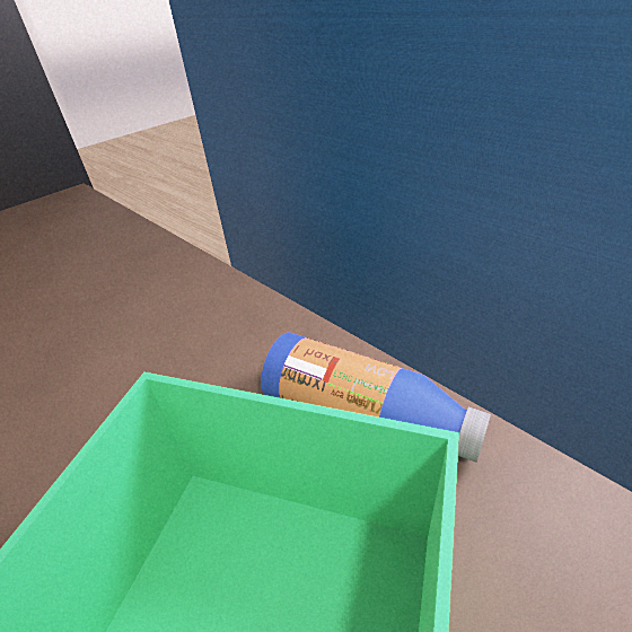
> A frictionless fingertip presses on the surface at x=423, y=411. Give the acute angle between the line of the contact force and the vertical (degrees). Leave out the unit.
37
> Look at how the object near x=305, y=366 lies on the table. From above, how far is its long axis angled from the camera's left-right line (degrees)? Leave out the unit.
29
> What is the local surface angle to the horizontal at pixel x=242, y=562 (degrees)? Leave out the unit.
0
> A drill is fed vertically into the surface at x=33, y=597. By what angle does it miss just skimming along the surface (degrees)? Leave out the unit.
0
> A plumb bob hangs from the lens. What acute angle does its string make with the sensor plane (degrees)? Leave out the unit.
39
